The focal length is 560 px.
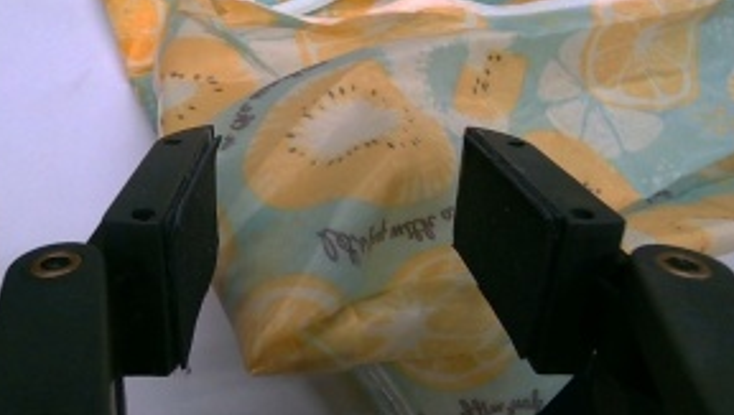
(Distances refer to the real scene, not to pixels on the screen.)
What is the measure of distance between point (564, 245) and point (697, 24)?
0.152 metres

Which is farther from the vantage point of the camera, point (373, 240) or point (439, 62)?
point (439, 62)

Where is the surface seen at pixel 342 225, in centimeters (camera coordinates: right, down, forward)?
(-0.6, 0.4, 12.3)

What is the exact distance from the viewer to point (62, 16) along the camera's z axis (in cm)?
19.0

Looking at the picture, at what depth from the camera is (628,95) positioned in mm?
182

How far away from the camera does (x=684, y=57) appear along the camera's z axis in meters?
0.188

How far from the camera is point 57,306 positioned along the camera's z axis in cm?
6.1

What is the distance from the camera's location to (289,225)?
12.3 centimetres

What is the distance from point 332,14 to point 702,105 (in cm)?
12.2

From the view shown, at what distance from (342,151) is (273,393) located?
2.59 inches

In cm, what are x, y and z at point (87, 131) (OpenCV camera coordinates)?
(-9.1, -2.5, 17.0)

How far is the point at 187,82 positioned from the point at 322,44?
1.82 inches

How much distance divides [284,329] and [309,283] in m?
0.012

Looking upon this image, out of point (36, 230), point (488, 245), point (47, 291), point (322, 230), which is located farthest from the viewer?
point (36, 230)

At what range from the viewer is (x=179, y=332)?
3.16 inches

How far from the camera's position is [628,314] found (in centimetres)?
7.5

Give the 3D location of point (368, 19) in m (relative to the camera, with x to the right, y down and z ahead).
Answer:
(0.000, -0.063, 0.182)

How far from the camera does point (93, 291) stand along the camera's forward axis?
0.064 m

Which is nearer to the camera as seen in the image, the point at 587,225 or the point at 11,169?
the point at 587,225

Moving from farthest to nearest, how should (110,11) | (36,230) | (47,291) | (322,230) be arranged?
(110,11) > (36,230) > (322,230) > (47,291)

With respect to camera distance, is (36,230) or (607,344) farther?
(36,230)

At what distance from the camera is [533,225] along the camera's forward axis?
3.25 inches

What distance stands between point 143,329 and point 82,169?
107 millimetres
